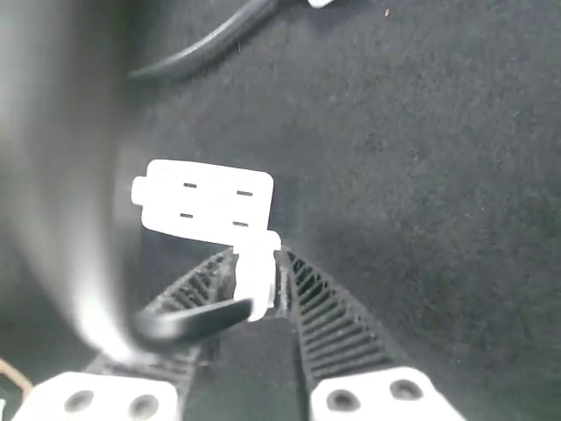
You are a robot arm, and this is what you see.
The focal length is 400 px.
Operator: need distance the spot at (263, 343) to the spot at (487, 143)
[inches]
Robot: Roughly 5.0 in.
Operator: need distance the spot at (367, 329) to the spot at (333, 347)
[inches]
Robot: Roughly 0.4 in.
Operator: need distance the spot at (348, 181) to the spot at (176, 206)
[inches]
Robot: Roughly 2.9 in.
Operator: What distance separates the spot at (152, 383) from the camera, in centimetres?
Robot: Estimated at 7.5 cm.
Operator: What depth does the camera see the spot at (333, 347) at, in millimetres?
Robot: That's 89 mm.
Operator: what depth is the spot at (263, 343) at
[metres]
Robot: The spot at (263, 343) sits about 0.176 m away.
